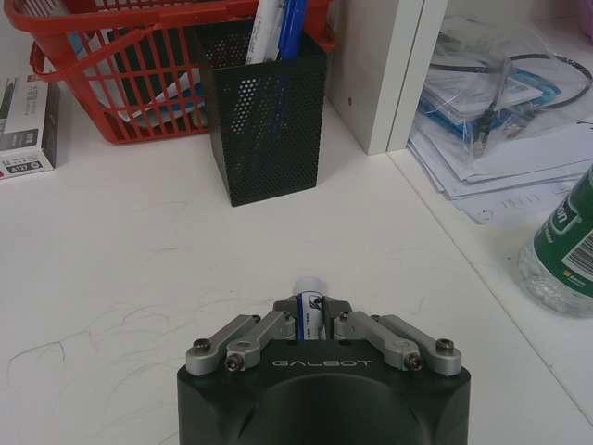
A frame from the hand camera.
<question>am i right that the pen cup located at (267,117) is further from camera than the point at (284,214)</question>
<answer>nope</answer>
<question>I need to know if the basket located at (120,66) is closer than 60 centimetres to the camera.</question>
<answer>yep</answer>
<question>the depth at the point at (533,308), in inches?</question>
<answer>9.0 inches</answer>
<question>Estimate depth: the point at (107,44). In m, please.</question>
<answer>0.247 metres</answer>
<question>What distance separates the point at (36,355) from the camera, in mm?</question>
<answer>205 millimetres</answer>
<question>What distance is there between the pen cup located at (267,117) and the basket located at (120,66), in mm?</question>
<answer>126 millimetres</answer>
